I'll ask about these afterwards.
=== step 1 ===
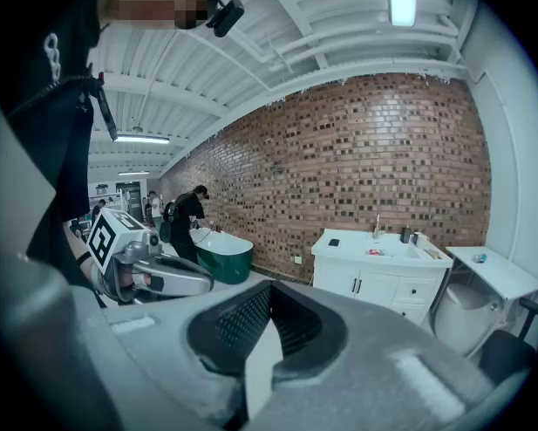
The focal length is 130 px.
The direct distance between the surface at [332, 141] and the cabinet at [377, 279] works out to 1.28 metres.
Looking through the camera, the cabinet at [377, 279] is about 0.71 metres away.
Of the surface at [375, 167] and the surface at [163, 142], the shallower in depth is the surface at [375, 167].
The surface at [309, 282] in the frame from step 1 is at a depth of 1.53 metres.
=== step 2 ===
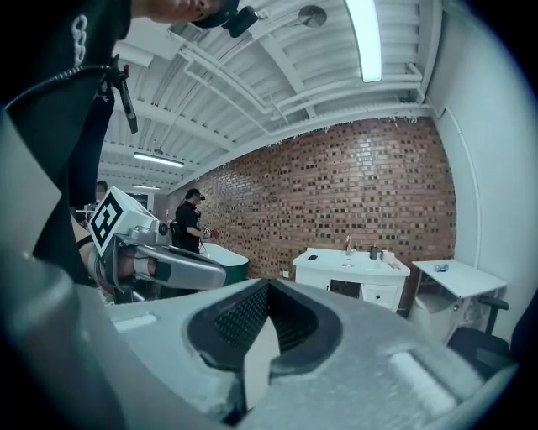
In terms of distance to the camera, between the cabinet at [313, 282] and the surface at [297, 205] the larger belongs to the surface at [297, 205].
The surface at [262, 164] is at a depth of 2.06 metres.
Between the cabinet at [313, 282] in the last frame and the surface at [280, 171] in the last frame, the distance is 1.54 metres.
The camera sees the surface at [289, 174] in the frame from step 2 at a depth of 1.78 metres.
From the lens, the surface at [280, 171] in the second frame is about 1.87 metres away.
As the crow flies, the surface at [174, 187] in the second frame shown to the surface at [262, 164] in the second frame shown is 4.71 metres.
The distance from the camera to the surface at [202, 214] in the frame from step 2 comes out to 3.09 metres.
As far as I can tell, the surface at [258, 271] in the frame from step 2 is 2.04 metres from the camera.
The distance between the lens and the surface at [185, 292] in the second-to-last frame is 0.14 metres.
